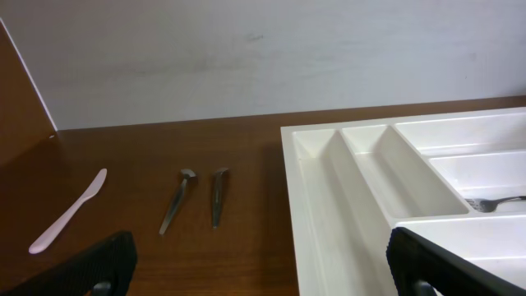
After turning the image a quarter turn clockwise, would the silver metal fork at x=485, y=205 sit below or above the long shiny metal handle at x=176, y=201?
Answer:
Below
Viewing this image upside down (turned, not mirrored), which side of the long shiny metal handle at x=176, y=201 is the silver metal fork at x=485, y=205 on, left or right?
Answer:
Left
